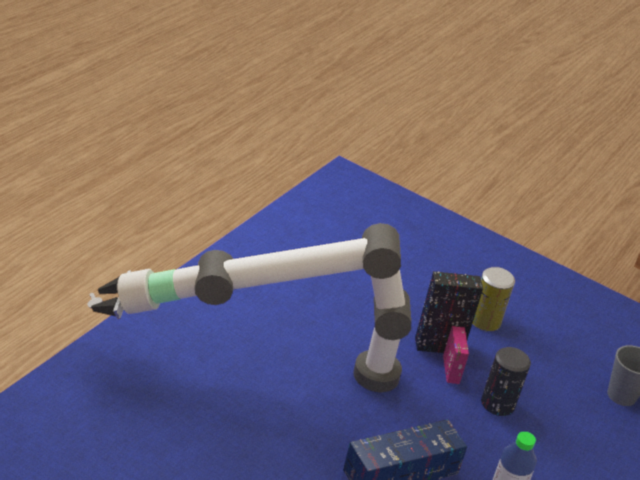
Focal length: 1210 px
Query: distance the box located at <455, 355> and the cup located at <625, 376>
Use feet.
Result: 1.1
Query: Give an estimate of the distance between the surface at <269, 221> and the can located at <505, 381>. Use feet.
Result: 2.3
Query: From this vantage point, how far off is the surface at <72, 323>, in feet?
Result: 11.7
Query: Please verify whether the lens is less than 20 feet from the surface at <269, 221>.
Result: yes
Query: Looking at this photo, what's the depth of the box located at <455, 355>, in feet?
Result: 7.5
